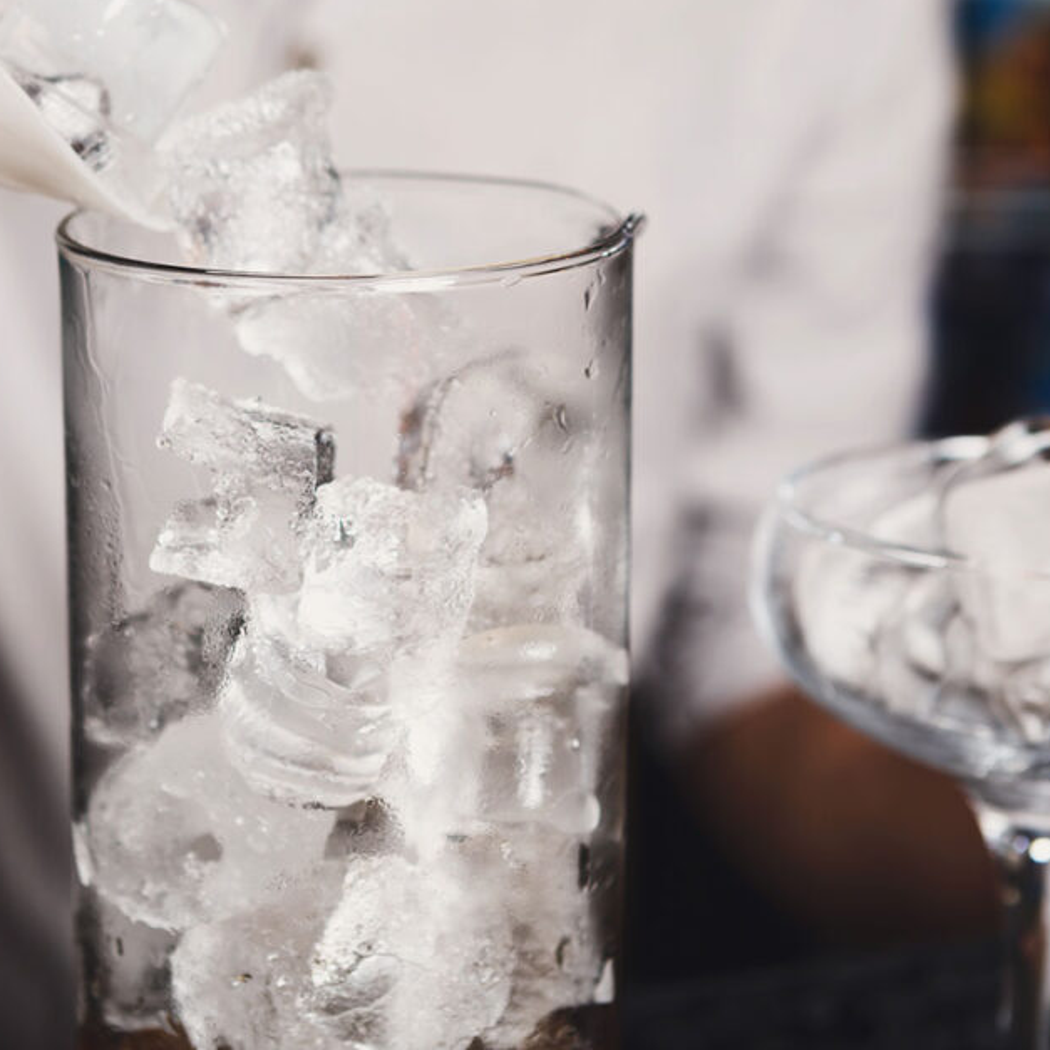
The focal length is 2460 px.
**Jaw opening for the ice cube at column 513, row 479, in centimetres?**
Close to 2.9 centimetres.

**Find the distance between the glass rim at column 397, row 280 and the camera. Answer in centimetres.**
Roughly 37.4 centimetres from the viewpoint.

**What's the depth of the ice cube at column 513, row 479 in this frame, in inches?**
That's 15.4 inches.

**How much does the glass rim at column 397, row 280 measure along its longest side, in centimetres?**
8.9 centimetres, roughly.

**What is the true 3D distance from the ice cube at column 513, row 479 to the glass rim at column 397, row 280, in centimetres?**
I'd say 4.0 centimetres.

